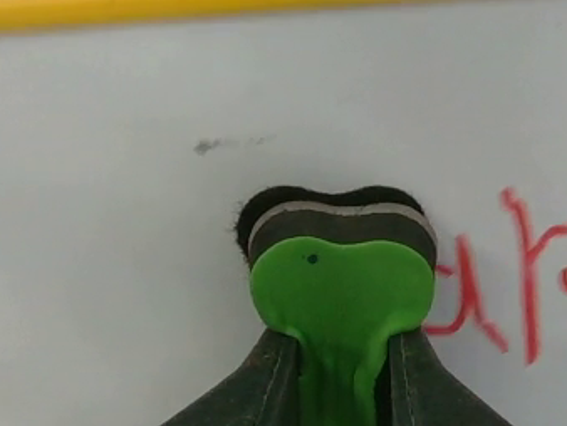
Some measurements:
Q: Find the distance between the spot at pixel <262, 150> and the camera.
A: About 5.1 in.
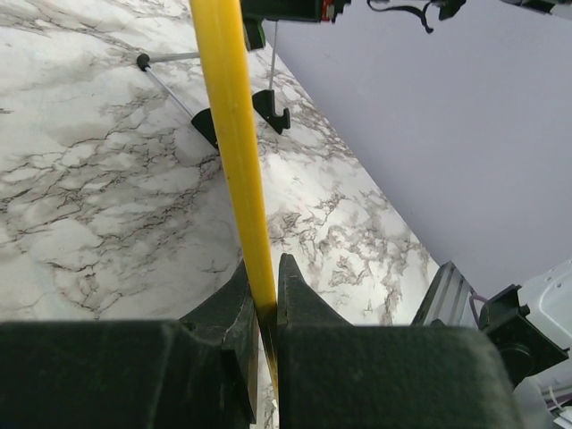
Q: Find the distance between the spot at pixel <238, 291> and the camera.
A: About 3.9 in.
